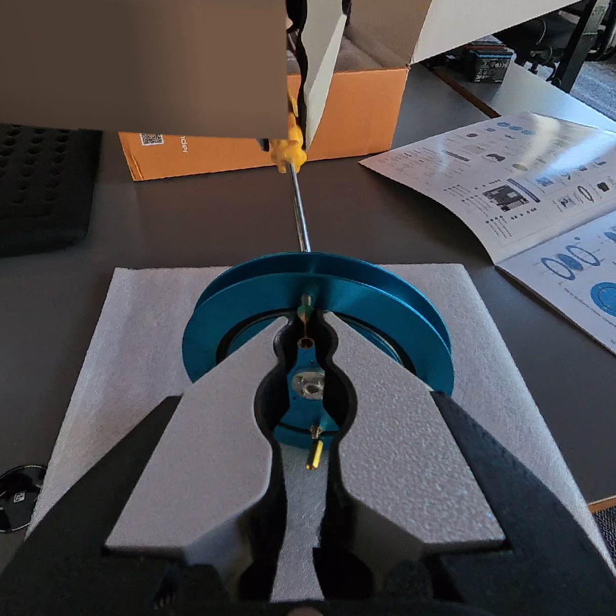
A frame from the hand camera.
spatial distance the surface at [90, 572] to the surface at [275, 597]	14.6 cm.
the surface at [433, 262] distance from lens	35.2 cm.
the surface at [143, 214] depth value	38.4 cm.
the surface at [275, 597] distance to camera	16.9 cm.
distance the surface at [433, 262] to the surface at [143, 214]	26.3 cm.
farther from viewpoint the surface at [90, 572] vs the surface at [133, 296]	The surface at [133, 296].
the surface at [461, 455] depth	7.6 cm.
